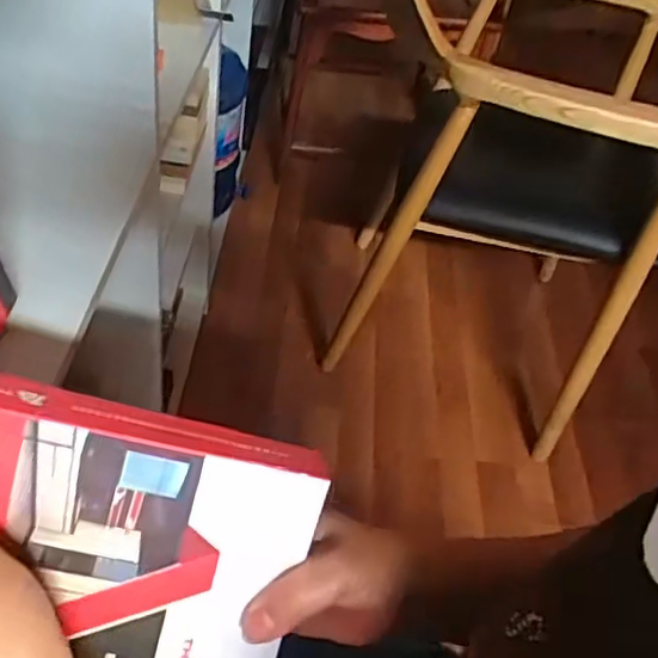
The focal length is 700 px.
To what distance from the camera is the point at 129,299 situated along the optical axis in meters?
0.88

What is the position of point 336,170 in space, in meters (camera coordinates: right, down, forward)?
(0.017, -0.467, 2.063)

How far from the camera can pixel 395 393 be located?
1.34 meters

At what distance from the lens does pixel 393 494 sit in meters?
1.28

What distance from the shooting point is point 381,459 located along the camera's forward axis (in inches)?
51.04

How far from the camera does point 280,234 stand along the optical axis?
5.341 ft

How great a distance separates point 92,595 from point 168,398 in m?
0.91

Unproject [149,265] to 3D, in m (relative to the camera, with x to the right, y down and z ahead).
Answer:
(-0.227, -0.080, 0.861)

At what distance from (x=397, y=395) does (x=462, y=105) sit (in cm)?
57.9

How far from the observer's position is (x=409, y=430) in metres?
1.32

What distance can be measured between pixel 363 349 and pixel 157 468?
105.8 cm

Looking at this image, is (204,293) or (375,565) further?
(204,293)

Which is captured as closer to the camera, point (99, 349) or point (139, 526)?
point (139, 526)

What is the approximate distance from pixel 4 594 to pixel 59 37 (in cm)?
54.7

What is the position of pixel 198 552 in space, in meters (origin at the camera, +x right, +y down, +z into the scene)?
(-0.065, 0.111, 0.346)

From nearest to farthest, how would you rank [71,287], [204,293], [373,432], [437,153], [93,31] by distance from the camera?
[93,31]
[71,287]
[437,153]
[373,432]
[204,293]

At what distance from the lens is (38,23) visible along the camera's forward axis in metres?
0.63

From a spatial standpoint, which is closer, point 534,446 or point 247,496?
point 247,496

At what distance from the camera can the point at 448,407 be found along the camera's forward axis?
54.03 inches

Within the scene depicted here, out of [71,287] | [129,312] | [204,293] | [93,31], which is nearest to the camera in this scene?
[93,31]

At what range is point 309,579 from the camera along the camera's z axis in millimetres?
353

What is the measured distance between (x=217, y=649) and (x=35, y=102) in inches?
21.91

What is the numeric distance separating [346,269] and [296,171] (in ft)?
1.79
